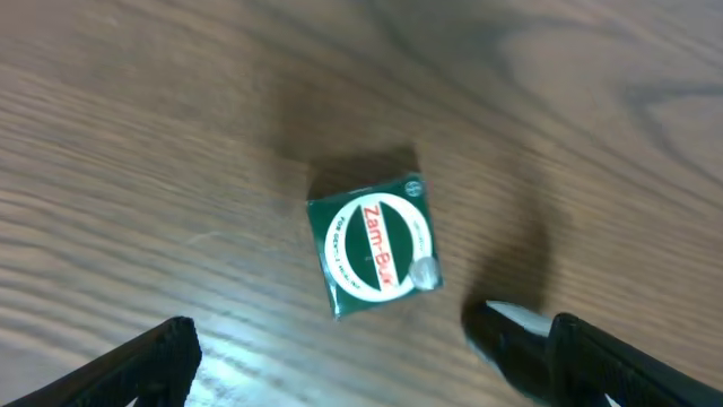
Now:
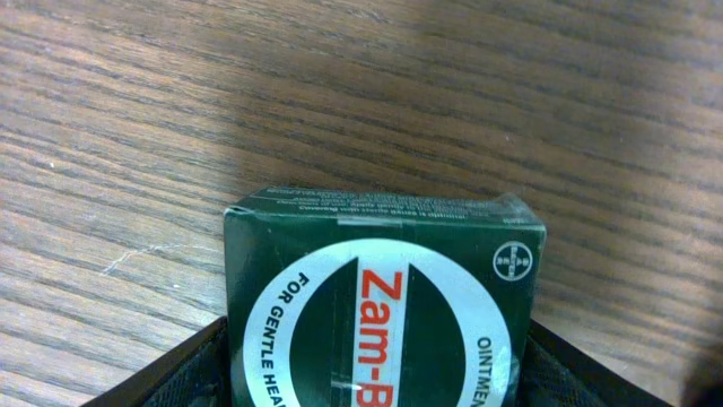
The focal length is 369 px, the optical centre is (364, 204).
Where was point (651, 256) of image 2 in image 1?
[444, 246]
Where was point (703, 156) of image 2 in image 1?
[461, 205]
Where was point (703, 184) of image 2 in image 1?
[462, 217]
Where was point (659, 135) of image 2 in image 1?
[444, 195]
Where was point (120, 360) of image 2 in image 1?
[181, 297]
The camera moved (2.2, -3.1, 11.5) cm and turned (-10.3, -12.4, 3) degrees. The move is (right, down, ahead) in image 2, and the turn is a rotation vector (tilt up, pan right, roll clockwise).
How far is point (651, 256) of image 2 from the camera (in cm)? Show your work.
In image 1: (444, 246)
Lens distortion: small
With the camera's turn undone = (444, 246) rotated by (10.3, 12.4, -3) degrees = (533, 173)
Parallax in x = 533 - 651 = -118 px
Pixels from centre = 533 - 364 = 169 px
Depth = (focal length * move right - pixels from centre * move ahead) / parallax = (369 * 2.2 - 169 * 11.5) / (-118) = (811.8 - 1943.5) / (-118) = -1131.7 / (-118) = 9.6 cm
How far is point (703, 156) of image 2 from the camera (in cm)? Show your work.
In image 1: (461, 205)
Lens distortion: small
With the camera's turn undone = (461, 205) rotated by (10.3, 12.4, -3) degrees = (554, 127)
Parallax in x = 554 - 703 = -149 px
Pixels from centre = 554 - 364 = 190 px
Depth = (focal length * move right - pixels from centre * move ahead) / parallax = (369 * 2.2 - 190 * 11.5) / (-149) = (811.8 - 2185) / (-149) = -1373.2 / (-149) = 9.2 cm
